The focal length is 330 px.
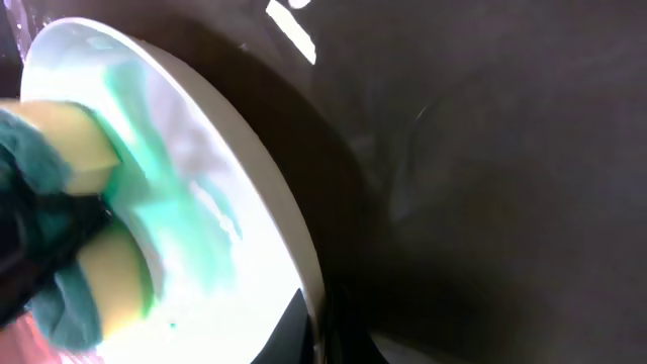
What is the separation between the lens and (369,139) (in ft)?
0.263

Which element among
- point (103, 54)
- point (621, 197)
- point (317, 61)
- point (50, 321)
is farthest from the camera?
point (50, 321)

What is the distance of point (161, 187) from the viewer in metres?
0.133

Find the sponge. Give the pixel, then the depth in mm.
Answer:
(89, 150), 136 mm

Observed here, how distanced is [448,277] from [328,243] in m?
0.034

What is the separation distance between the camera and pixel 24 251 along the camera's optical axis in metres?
0.127

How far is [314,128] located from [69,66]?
11.5cm

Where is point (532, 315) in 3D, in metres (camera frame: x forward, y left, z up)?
(0.069, -0.045, -0.029)

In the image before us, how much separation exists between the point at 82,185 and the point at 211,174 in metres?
0.066

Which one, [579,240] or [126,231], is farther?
[126,231]

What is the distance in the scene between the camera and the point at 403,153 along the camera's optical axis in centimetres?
7.6

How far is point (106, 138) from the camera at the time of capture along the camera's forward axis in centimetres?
14.1

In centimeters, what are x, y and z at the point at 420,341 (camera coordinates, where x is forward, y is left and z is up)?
(8.7, -2.7, -4.3)

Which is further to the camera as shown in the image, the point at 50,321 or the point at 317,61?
the point at 50,321

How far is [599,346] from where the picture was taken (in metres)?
0.064

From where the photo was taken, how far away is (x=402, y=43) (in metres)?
0.070

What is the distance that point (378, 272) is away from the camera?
0.089 m
